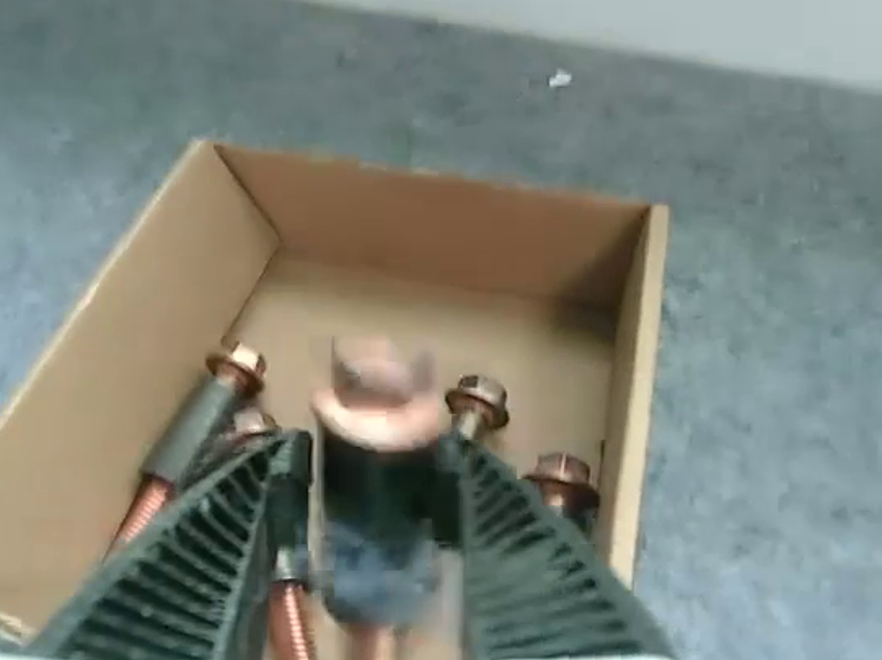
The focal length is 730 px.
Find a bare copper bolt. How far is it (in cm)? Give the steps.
Location: (478, 408)
Edges: (470, 375), (486, 430)
Size in the image = sqrt((486 - 470)^2 + (430 - 375)^2) = 57 px
Actual size ≈ 1.7 cm
Distance = focal length * actual size / size in the image = 730 * 1.7 / 57 = 21.8 cm
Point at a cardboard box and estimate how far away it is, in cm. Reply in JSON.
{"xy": [529, 286], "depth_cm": 25.3}
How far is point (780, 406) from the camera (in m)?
0.224
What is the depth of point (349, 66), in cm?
36.1
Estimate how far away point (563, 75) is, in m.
0.338
